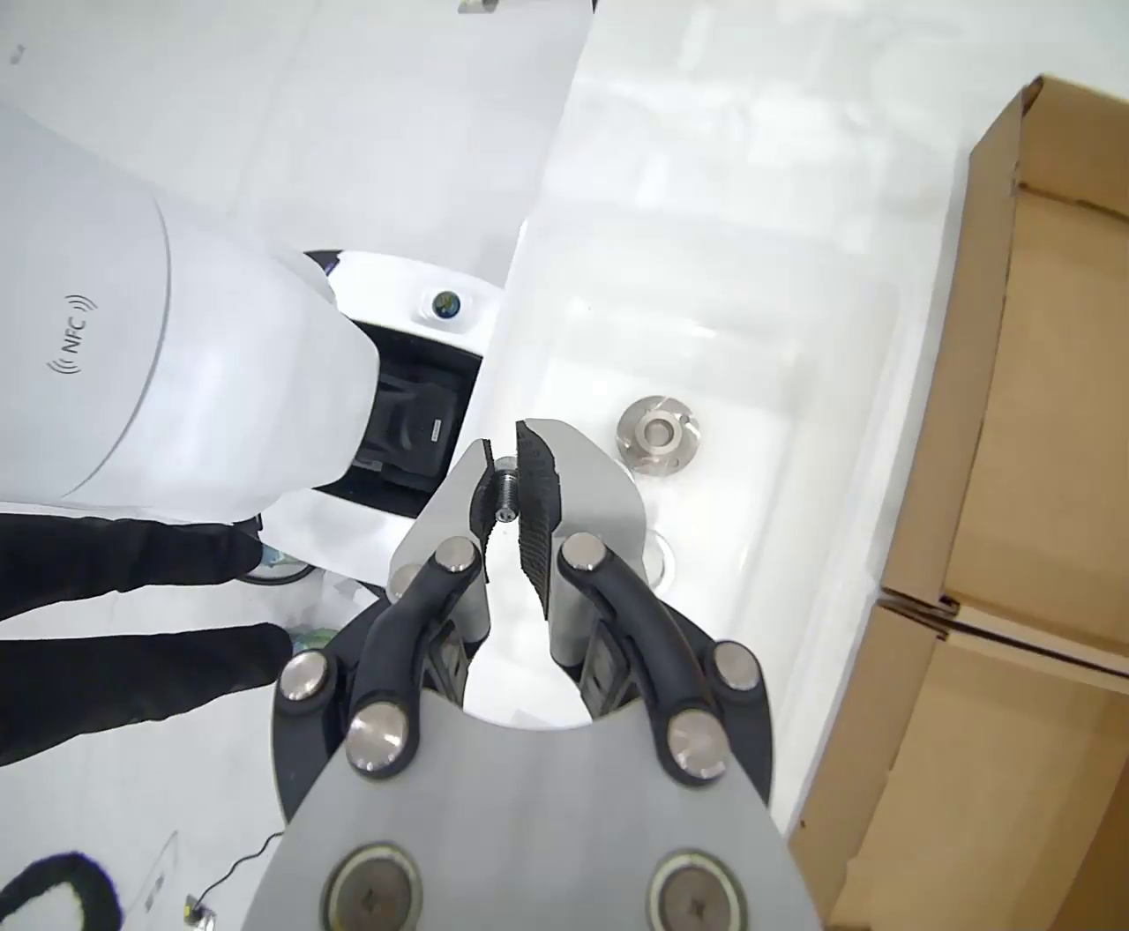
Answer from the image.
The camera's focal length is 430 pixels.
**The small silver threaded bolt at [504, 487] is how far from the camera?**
~12.4 centimetres

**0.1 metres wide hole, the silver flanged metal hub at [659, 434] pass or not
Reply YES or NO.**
YES

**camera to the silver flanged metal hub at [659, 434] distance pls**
~28.1 centimetres

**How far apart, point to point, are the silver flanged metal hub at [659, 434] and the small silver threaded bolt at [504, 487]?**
~18.1 centimetres

